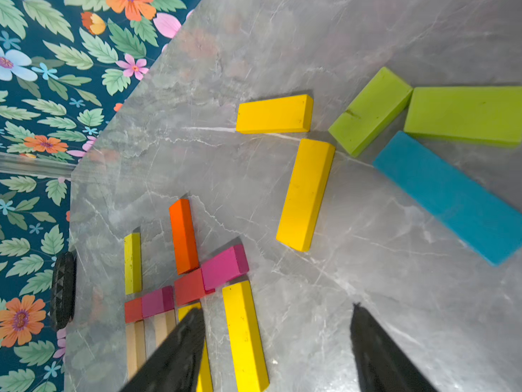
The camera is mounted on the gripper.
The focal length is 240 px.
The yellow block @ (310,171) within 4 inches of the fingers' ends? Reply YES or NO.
NO
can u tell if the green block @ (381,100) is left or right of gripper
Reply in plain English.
The side of the gripper that the green block @ (381,100) is on is the right.
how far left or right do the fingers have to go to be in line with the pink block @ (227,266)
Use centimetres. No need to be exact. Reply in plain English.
Centering the tool tip on the pink block @ (227,266) calls for a sideways translation of 4 centimetres to the left.
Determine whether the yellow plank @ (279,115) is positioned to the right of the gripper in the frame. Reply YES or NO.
YES
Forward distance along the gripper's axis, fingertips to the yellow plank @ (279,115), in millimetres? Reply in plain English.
The approach depth from the fingertips to the yellow plank @ (279,115) is about 179 millimetres.
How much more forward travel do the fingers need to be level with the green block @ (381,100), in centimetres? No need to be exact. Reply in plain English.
The fingertips would draw even with the green block @ (381,100) after a forward move of 13 centimetres.
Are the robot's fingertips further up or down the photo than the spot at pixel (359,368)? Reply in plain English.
The robot's fingertips are further up in the photo.
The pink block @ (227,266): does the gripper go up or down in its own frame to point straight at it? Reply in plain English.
In the end effector's frame, the vertical direction toward the pink block @ (227,266) is down.
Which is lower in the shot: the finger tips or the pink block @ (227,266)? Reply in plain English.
In the shot, the finger tips appear lower than the pink block @ (227,266).
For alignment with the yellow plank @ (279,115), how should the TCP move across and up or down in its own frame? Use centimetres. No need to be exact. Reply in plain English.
To line the gripper up with the yellow plank @ (279,115) in its own frame, it should move 1 centimetre to the right and 4 centimetres up.
